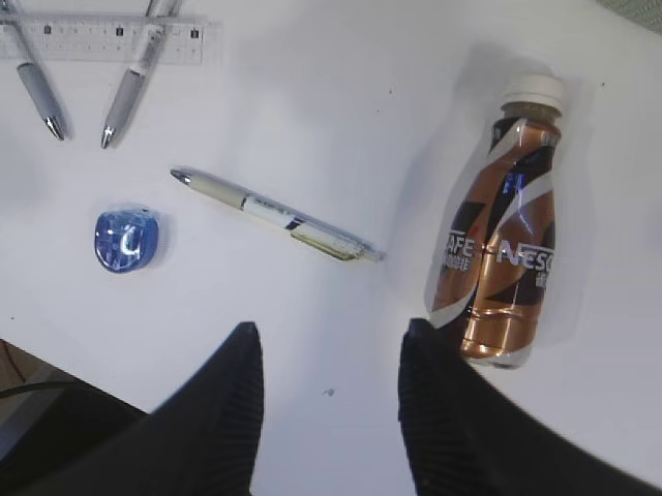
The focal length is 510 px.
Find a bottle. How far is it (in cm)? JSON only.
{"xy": [500, 247], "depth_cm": 27.1}
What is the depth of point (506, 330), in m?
0.27
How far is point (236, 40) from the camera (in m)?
0.34
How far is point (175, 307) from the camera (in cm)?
35.3
